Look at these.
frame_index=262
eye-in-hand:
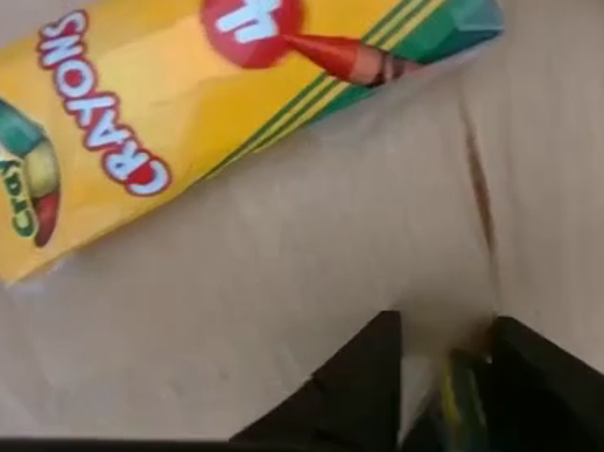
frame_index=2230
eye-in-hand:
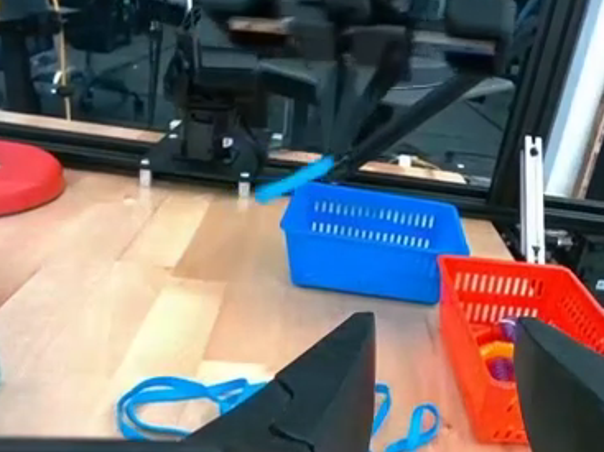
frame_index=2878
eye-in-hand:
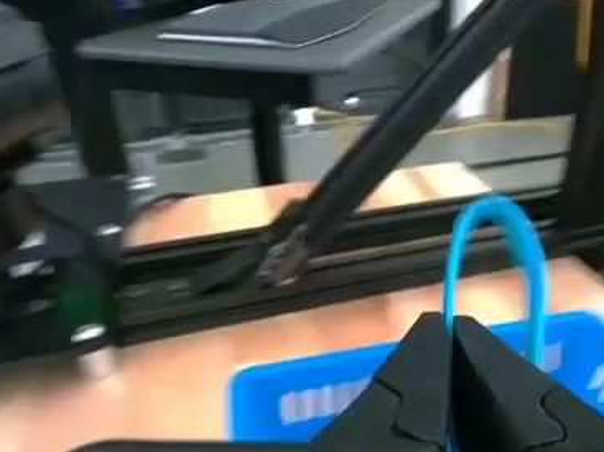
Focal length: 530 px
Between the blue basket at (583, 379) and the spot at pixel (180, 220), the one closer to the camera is the blue basket at (583, 379).
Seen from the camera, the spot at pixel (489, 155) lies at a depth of 255.8 cm.
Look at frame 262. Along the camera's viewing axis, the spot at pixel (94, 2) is 9.1 cm out.
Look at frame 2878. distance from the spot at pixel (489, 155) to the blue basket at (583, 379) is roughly 253.1 cm
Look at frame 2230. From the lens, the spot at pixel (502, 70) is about 31.5 cm away.
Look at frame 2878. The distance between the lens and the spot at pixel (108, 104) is 77.5 cm.
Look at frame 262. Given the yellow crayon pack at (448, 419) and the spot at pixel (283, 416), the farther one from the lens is the yellow crayon pack at (448, 419).
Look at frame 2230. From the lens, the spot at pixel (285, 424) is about 6.3 cm away.
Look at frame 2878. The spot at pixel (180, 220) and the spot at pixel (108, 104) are 43.1 cm apart.
